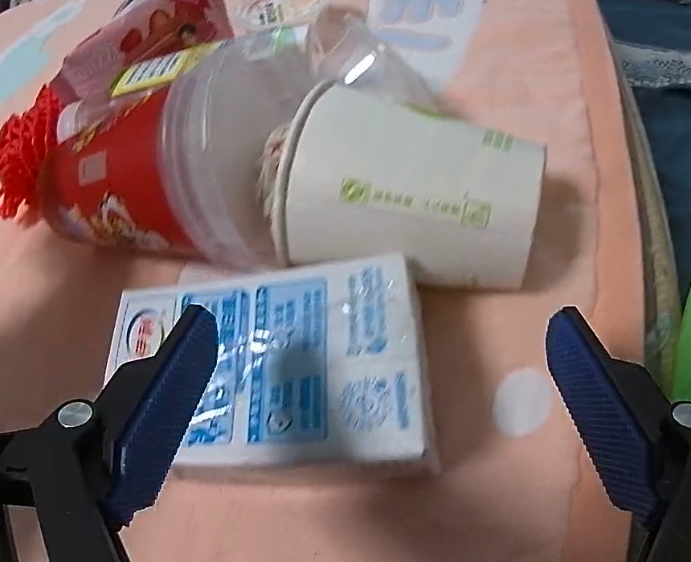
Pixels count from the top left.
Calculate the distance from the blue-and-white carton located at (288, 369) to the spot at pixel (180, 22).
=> 0.220 metres
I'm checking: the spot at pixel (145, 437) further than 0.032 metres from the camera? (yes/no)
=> Yes
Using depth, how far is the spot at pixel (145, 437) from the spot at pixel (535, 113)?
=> 0.208 metres
